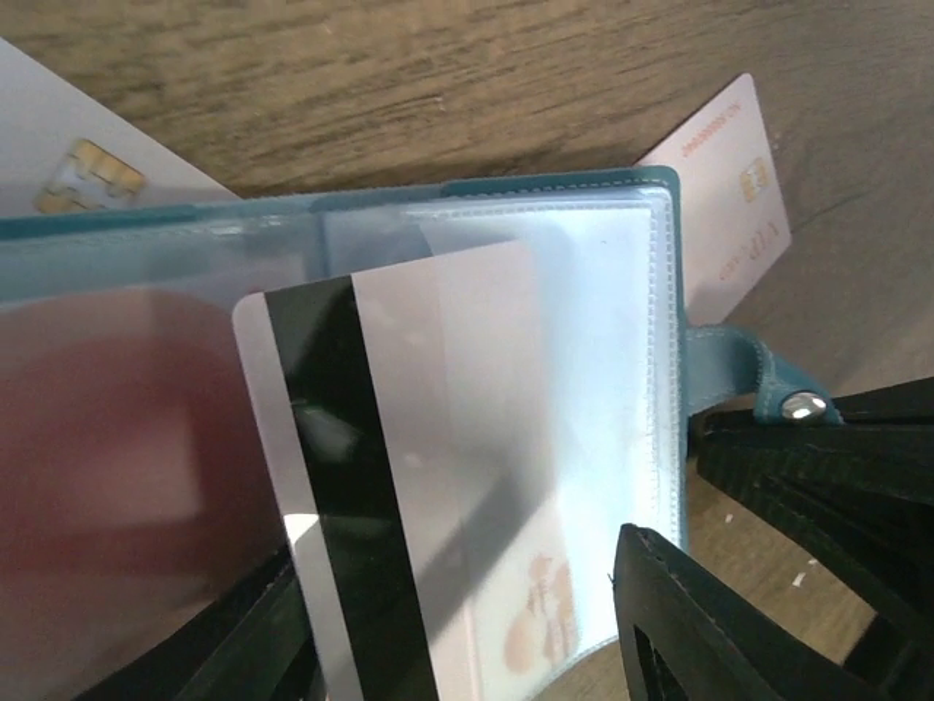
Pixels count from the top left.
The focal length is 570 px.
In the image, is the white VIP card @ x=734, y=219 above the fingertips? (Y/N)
Y
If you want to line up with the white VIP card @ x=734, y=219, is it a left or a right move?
right
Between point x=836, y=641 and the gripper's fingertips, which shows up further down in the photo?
point x=836, y=641
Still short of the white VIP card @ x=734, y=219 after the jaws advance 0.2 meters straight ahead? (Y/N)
N
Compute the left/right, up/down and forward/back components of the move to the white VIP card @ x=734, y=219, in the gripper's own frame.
0.072 meters to the right, then 0.039 meters up, then 0.088 meters forward
